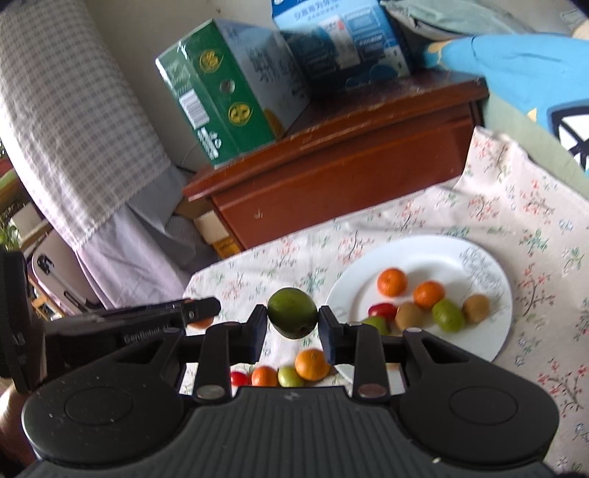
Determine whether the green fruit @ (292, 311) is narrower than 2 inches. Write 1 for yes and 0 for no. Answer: 1
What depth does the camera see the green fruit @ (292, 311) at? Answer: The camera is separated from the green fruit @ (292, 311) by 13.9 centimeters.
